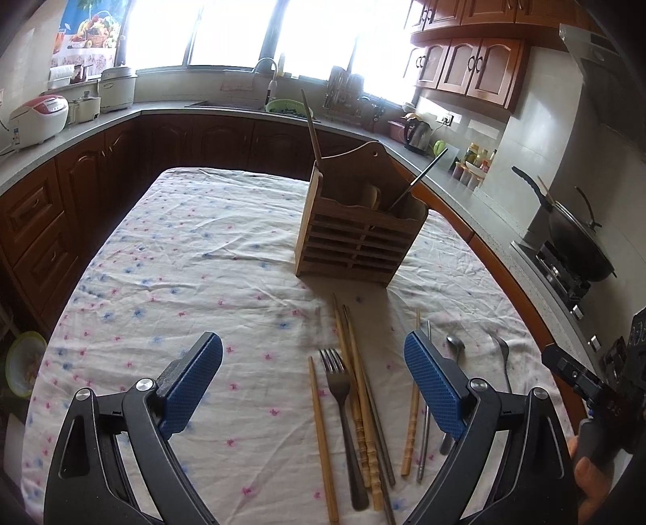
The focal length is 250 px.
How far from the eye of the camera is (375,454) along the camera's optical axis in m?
0.17

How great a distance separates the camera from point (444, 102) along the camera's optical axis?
4.519 feet

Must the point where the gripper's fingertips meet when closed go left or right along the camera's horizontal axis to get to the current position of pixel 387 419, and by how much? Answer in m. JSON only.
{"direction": "right", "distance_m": 0.077}

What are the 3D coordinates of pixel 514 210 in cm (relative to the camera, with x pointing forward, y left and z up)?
(73.4, -81.4, 22.0)

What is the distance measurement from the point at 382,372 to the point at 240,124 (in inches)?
53.22

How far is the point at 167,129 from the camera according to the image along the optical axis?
1087 millimetres

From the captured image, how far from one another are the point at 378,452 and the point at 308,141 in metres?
1.40

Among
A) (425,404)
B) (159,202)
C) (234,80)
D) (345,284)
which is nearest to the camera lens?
(425,404)

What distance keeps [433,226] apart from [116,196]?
4.795 ft

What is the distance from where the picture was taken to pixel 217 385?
0.20 meters

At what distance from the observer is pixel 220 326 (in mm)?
245

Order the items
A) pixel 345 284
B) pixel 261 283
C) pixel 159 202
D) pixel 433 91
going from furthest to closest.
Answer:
pixel 433 91 > pixel 159 202 > pixel 345 284 > pixel 261 283

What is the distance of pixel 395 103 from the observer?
5.536 ft

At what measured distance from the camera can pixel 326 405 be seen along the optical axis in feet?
0.68

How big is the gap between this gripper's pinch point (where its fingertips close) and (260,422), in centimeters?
11.9

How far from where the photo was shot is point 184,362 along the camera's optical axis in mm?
80

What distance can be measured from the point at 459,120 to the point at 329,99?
0.91 m

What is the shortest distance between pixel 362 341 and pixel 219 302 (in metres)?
0.17

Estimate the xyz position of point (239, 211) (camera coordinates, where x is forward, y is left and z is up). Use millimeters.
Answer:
(421, 126, 95)

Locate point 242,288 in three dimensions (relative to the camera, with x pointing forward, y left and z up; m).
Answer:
(0.292, 0.082, -0.028)

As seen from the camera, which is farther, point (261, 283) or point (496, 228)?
point (496, 228)

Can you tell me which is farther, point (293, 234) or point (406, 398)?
point (293, 234)

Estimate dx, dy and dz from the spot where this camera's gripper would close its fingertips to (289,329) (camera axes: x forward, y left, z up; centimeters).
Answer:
(13.4, 2.3, -3.5)

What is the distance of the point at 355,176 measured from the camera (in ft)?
1.02

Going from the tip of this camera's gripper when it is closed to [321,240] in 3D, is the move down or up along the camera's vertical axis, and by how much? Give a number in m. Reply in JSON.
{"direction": "up", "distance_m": 0.065}

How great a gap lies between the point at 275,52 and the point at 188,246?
6.390ft

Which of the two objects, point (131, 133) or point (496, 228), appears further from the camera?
point (131, 133)
